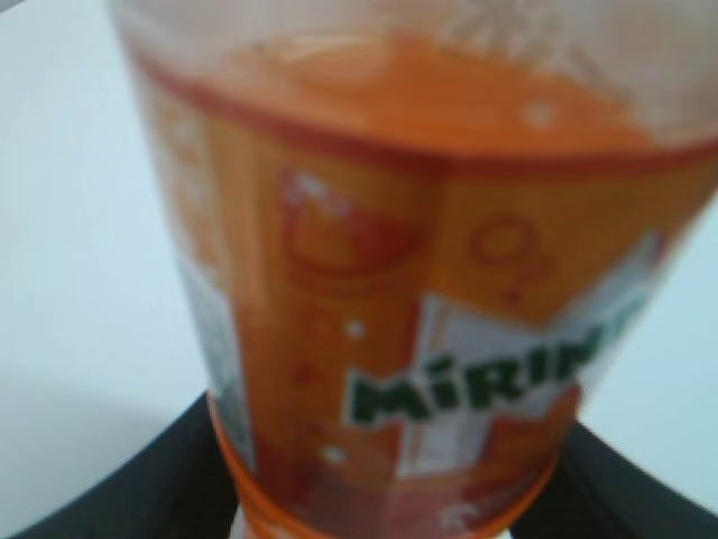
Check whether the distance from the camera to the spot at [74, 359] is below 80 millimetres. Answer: no
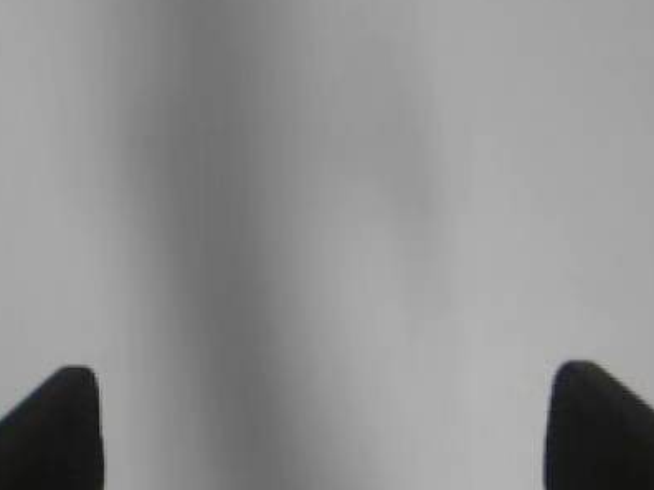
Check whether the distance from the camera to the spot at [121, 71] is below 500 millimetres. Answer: yes
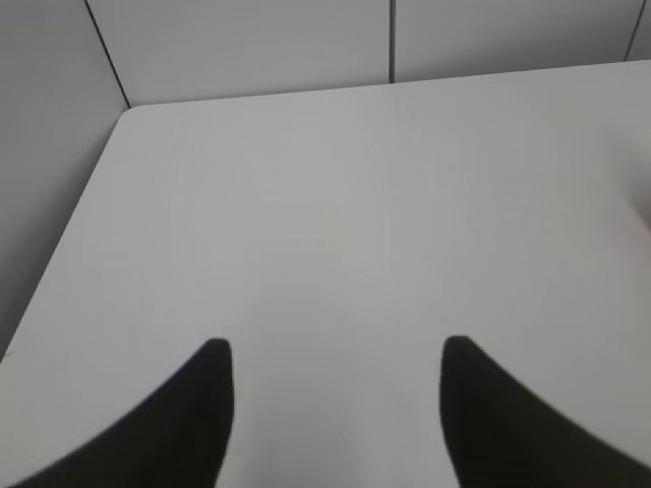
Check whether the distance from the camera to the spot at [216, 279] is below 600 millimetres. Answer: yes
